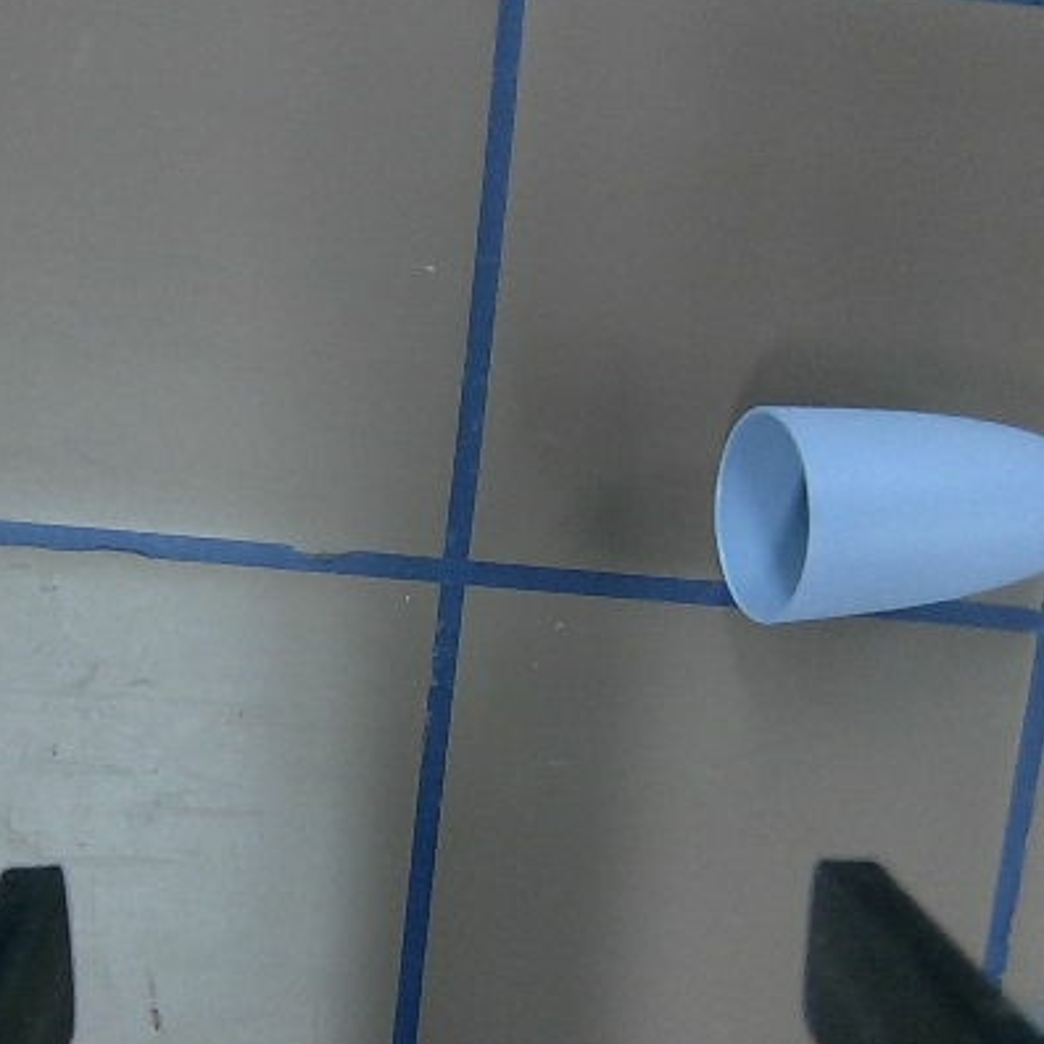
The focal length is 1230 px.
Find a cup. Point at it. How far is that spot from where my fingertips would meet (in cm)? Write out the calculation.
Where the fingertips would meet: pixel (437, 890), depth ≈ 15.9 cm
Cup: pixel (850, 510), depth ≈ 40.6 cm
Ahead = object depth - fingertip depth = 40.6 - 15.9 = 24.7 cm
Right of the fingertips ≈ 15.4 cm
Down from the fingertips ≈ -6.5 cm
Total distance = sqrt(ahead^2 + right^2 + down^2) = sqrt(24.7^2 + 15.4^2 + (-6.5)^2) = 29.8 cm
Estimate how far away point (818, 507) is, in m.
0.41
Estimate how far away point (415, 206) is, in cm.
46.4
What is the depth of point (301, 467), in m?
0.48
